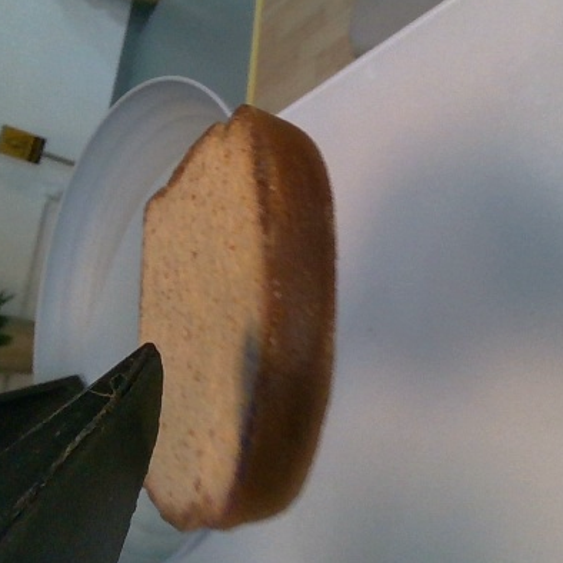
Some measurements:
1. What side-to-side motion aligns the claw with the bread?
left by 0.038 m
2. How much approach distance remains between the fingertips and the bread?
0.058 m
